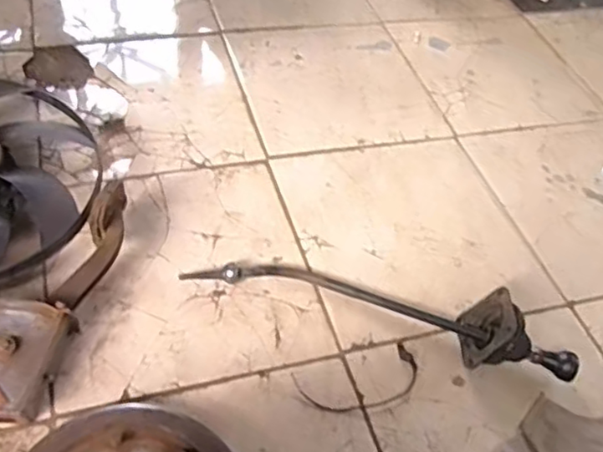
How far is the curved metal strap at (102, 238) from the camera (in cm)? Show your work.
Endpoints: (123, 183), (64, 307)
True size ≈ 19.6 cm
Size in the image = √((123 - 64)² + (307 - 183)²) = 137 px
Focal length ≈ 630 px
Depth = focal length × true size / size in the image = 630 × 19.6 / 137 = 90.1 cm
